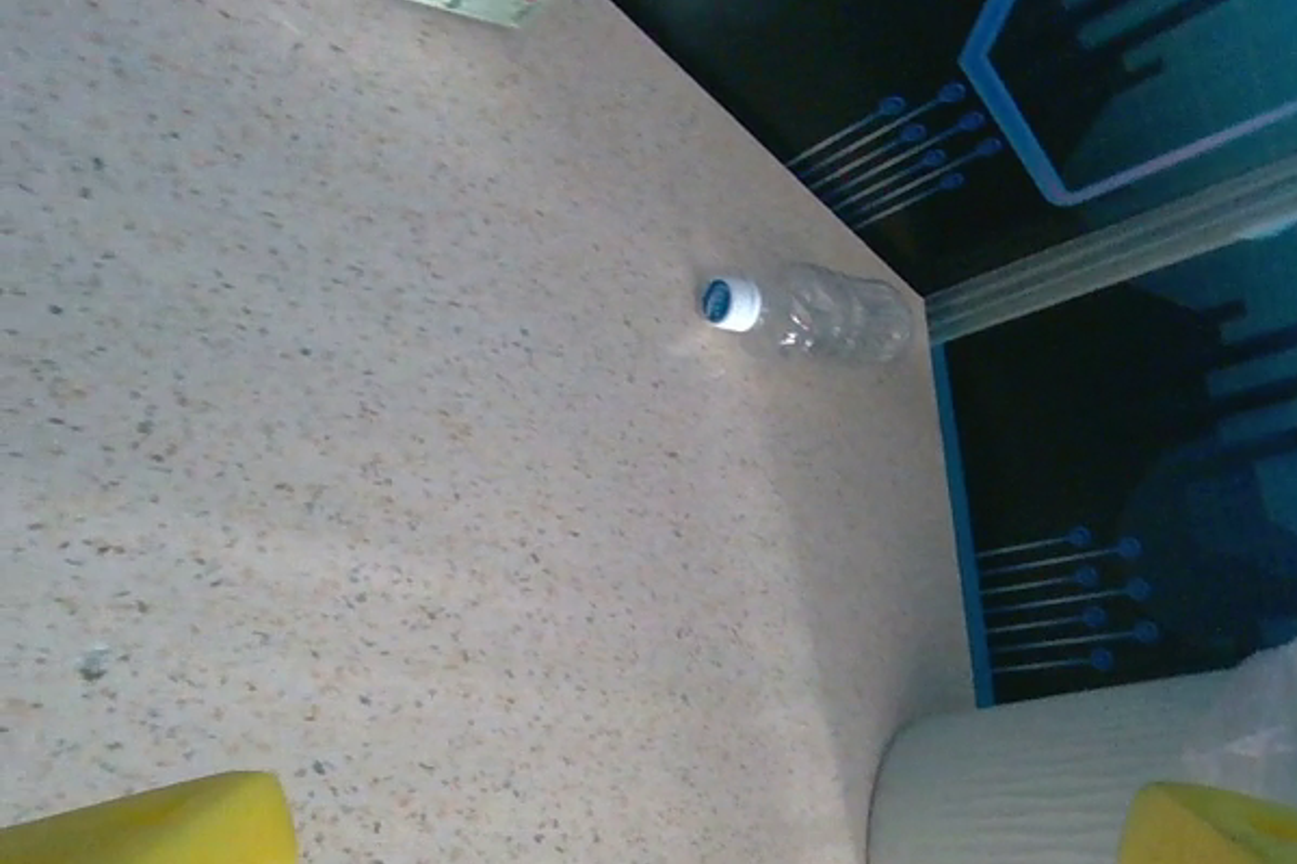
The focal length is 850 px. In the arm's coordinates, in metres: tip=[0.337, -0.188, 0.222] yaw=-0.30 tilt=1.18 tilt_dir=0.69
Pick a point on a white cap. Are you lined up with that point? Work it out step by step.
White cap: pixel (732, 302)
Going straight down, the gripper lands at: (44, 847)
Gap right in the picture: about 0.246 m
Gap up in the picture: about 0.300 m
Picture right, in the arm's axes = (cos(yaw), sin(yaw)) = (cos(-0.30), sin(-0.30)) = (0.955, -0.296)
Picture up, in the arm's axes = (-sin(yaw), cos(yaw)) = (0.296, 0.955)
Move = gap right * picture right + gap up * picture up = 0.246 * (0.955, -0.296) + 0.300 * (0.296, 0.955) = (0.324, 0.214) m
New position = tip + move = (0.337, -0.188) + (0.324, 0.214) = (0.661, 0.026) m
Distance to move = sqrt(0.324^2 + 0.214^2) = 0.388 m
Lined up (within 0.02 m)? 0.388 >= 0.02, so no
